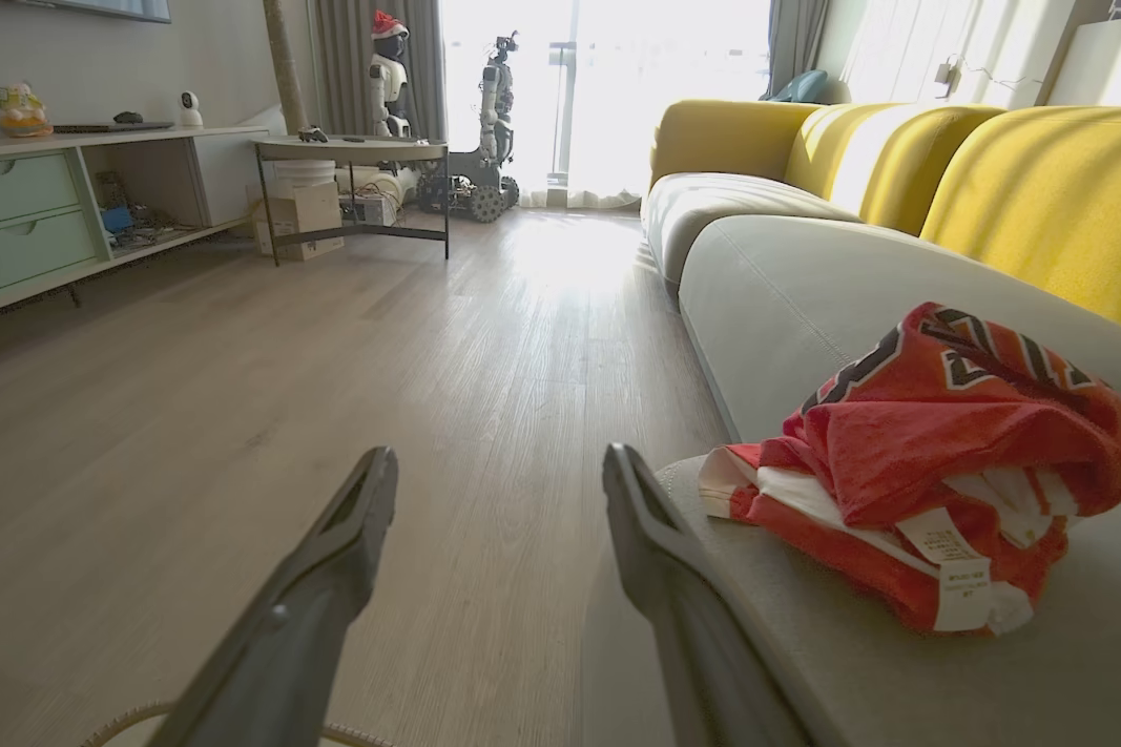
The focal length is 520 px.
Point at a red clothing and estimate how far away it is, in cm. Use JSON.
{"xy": [961, 427], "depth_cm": 23.4}
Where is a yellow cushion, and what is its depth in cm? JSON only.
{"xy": [1050, 208], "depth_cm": 98.9}
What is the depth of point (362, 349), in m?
1.480
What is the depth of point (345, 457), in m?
1.008
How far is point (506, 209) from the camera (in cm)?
369.4
